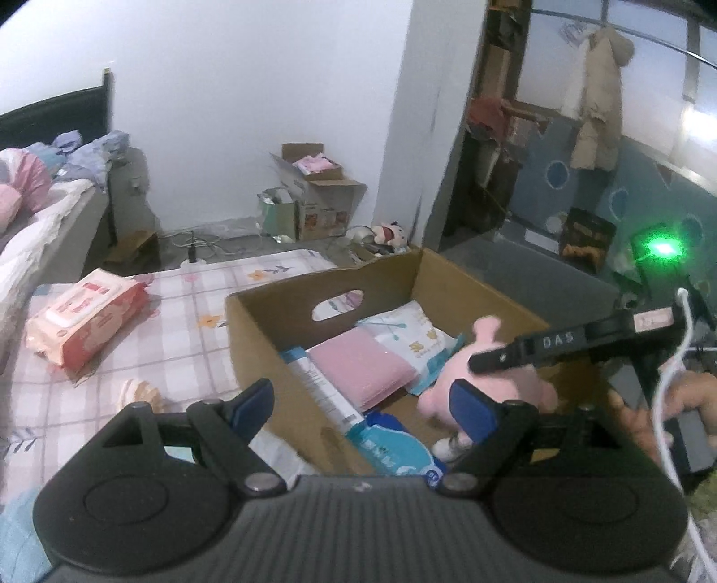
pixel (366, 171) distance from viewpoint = 1.55 m.
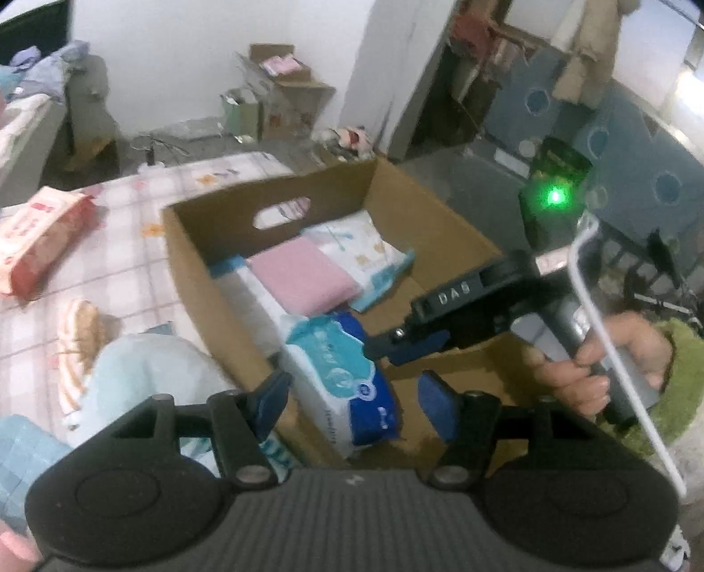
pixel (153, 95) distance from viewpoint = 1.31 m.
